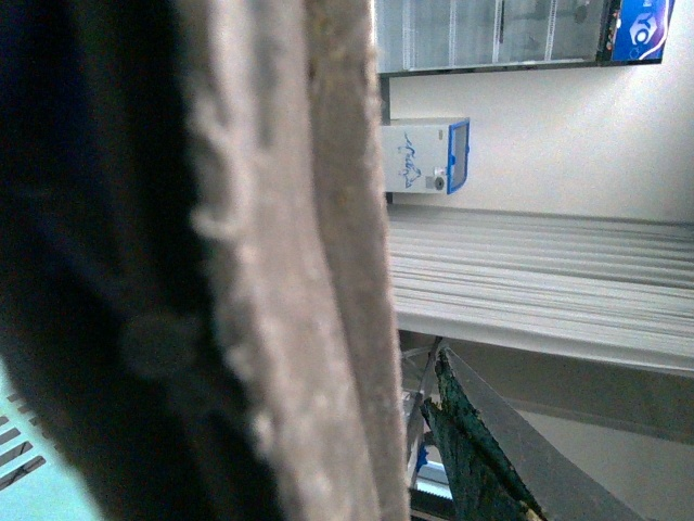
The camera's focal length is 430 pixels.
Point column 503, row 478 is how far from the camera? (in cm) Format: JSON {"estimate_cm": 6.8}
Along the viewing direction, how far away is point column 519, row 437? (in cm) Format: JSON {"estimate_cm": 7.0}
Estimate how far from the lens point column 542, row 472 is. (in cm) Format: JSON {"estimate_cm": 6.4}
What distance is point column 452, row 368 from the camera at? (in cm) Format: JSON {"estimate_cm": 8.7}
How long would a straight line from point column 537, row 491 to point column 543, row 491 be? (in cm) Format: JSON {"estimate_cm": 0.1}
